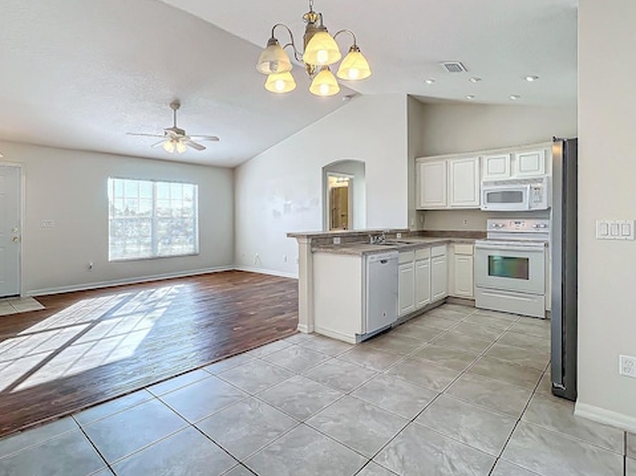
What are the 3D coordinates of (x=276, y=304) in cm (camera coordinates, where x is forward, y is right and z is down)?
(527, -60, 92)

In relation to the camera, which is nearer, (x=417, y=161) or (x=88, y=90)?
(x=88, y=90)

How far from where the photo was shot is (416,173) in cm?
582

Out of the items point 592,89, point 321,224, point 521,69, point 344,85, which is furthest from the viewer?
point 321,224

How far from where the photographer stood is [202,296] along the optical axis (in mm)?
5765

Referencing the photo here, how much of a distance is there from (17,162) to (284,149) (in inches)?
177

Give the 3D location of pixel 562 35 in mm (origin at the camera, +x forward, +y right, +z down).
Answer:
(2940, 1873, -1575)

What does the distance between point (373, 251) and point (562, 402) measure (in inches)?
70.9

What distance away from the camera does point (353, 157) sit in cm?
630

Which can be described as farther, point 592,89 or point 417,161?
point 417,161

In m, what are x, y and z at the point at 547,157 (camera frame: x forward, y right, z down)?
(4.78, 2.82, -1.02)

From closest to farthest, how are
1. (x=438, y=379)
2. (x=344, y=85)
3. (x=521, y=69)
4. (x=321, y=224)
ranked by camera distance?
(x=438, y=379) → (x=521, y=69) → (x=344, y=85) → (x=321, y=224)

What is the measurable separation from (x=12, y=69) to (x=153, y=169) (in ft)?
11.7

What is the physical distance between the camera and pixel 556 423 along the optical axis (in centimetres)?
237

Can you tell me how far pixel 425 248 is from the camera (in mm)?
4783

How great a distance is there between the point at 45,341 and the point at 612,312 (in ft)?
15.4

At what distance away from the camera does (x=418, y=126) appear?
19.4 feet

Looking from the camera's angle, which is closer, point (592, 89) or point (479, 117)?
point (592, 89)

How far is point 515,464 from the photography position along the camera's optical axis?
1974mm

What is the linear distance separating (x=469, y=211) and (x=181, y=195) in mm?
5571

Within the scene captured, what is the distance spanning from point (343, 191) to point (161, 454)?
756 cm

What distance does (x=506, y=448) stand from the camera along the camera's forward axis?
2.10 meters

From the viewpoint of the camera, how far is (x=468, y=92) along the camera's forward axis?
4.79 meters
